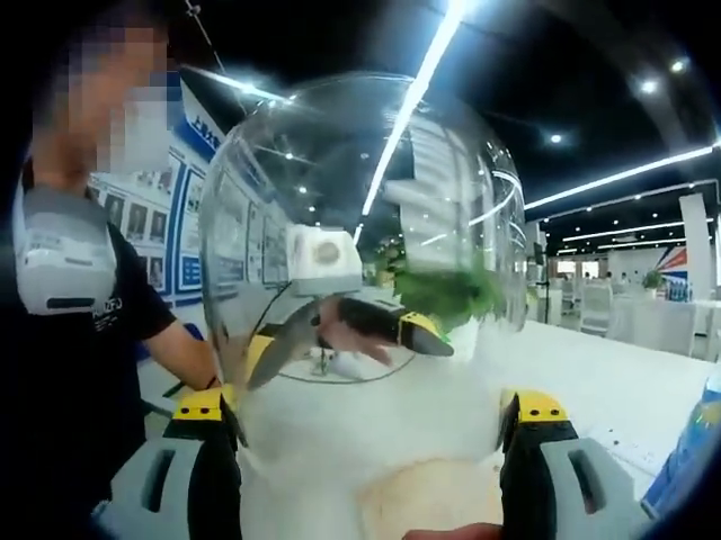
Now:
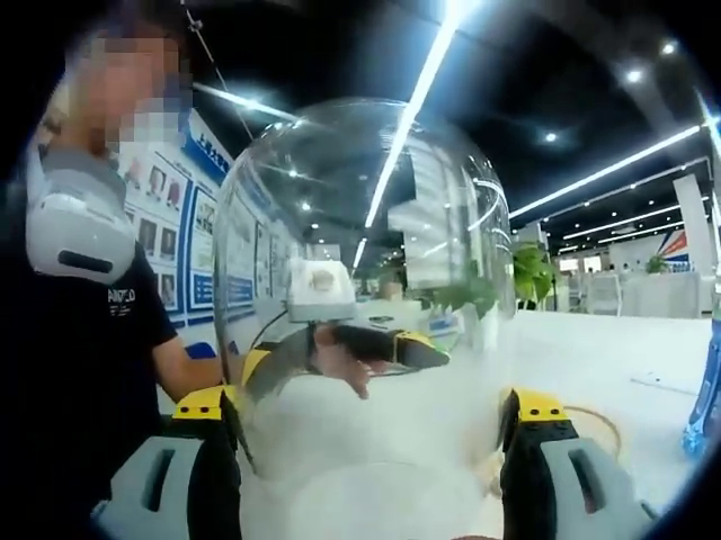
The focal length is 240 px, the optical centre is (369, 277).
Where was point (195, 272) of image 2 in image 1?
[184, 254]
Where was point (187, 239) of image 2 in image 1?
[178, 221]
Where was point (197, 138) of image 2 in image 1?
[192, 121]
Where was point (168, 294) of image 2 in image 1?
[156, 276]
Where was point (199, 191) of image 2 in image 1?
[193, 174]
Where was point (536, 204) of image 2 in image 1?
[538, 203]
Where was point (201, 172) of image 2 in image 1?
[194, 155]
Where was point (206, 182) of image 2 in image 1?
[200, 165]
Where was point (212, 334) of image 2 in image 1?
[200, 315]
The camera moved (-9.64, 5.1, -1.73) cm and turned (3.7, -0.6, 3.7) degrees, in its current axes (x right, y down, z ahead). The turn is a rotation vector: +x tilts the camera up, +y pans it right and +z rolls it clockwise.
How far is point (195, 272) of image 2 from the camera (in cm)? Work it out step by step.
Same point in image 1: (184, 254)
Lens distortion: too large to triangulate
Estimated depth ≈ 166.4 cm
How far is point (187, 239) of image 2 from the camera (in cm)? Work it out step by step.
Same point in image 1: (178, 221)
Lens distortion: too large to triangulate
Estimated depth ≈ 153.9 cm
